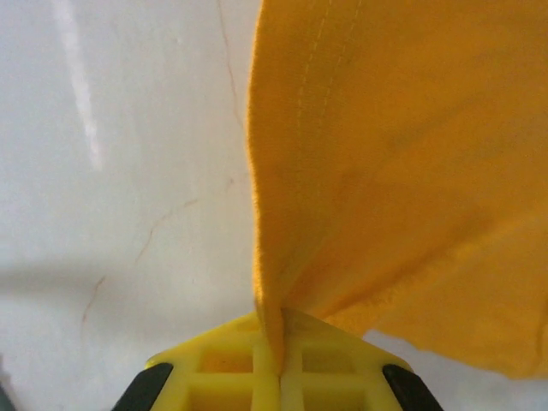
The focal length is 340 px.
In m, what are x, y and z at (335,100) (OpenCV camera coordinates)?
(0.016, -0.028, 0.088)

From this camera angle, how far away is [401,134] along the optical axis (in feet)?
0.309

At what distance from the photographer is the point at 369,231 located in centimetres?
10.6

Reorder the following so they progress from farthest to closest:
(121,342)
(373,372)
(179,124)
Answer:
1. (121,342)
2. (179,124)
3. (373,372)

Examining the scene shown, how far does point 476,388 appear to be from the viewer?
177 mm

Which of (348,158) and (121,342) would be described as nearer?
(348,158)

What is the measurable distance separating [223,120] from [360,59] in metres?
0.038

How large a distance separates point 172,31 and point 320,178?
5.3 centimetres

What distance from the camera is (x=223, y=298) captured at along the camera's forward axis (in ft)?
0.398

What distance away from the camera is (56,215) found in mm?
97

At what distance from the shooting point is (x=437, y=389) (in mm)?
172

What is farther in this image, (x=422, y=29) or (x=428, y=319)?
(x=428, y=319)

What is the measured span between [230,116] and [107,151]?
0.034 meters

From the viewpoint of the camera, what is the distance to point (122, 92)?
3.25 inches

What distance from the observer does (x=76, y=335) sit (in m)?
0.121

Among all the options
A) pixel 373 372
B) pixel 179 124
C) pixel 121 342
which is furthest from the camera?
pixel 121 342

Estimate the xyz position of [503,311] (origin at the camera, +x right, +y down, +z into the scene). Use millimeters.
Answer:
(101, 46, 146)

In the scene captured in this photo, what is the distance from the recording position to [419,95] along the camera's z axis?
0.091 metres

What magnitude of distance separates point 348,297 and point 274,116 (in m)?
0.067

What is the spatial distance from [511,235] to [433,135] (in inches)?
2.26

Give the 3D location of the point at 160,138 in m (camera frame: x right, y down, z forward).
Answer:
(-0.030, -0.018, 0.090)

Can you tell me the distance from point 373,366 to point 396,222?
5.3 cm

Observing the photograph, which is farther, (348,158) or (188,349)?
(348,158)
